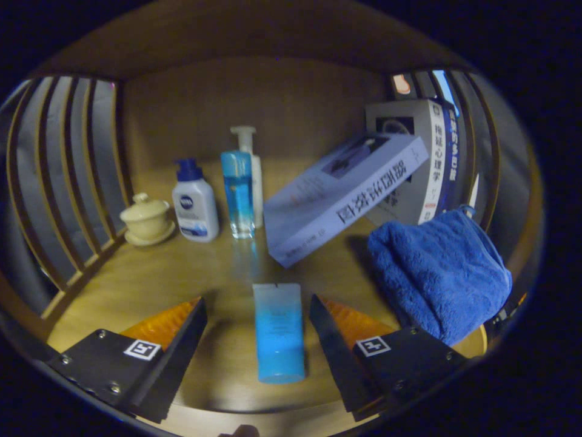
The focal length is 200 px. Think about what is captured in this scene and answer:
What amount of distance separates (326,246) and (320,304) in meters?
0.149

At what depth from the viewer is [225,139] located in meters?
0.299

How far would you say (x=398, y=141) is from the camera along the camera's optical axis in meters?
0.209

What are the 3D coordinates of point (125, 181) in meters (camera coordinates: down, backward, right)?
(-0.085, -0.268, -0.302)

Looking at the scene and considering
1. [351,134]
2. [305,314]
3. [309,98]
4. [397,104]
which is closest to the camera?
[305,314]

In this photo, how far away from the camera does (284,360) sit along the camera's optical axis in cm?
9.6

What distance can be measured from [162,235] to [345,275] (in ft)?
0.889

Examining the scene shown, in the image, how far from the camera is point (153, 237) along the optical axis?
0.816ft

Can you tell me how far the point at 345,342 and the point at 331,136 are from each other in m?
0.352

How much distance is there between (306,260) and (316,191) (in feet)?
0.335

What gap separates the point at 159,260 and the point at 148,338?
0.192 metres

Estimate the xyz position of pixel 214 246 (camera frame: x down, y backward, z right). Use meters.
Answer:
(0.046, -0.270, -0.109)

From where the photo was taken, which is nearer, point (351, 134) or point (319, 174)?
point (319, 174)

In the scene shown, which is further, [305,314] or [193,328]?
[305,314]

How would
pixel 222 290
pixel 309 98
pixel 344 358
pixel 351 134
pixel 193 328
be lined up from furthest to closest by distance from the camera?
1. pixel 351 134
2. pixel 309 98
3. pixel 222 290
4. pixel 193 328
5. pixel 344 358

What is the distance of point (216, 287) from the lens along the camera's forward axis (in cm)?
18.8

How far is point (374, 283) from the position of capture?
20.0 cm

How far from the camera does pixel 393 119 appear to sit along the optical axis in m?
0.242

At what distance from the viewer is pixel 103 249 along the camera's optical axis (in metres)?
0.199

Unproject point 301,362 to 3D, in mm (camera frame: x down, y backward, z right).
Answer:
(107, -97, 12)

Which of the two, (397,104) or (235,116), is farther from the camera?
(235,116)

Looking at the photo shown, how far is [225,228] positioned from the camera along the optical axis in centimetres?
32.2

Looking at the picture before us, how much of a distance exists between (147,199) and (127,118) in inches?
7.93
